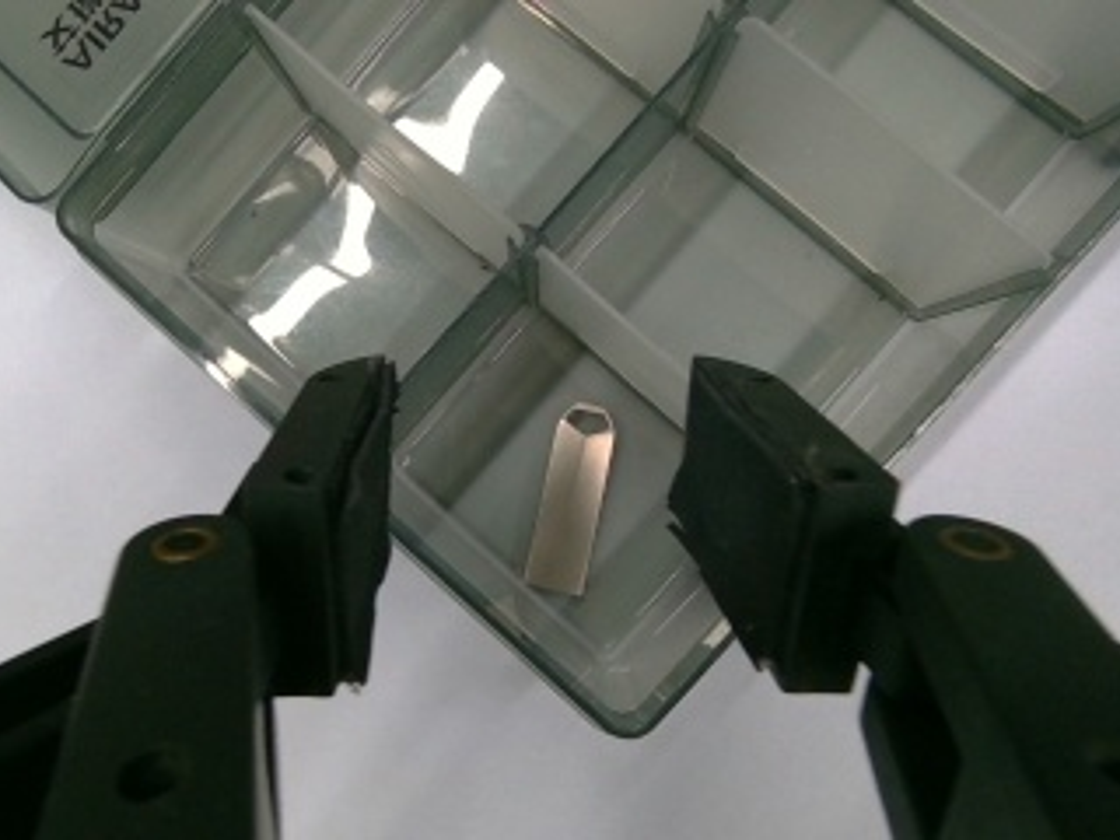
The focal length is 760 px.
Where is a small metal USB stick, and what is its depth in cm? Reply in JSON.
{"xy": [568, 498], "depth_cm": 15.6}
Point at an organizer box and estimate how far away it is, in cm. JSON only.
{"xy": [659, 264], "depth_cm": 15.9}
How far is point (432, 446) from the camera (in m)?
0.160
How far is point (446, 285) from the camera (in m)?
0.162
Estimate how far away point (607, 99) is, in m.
0.162
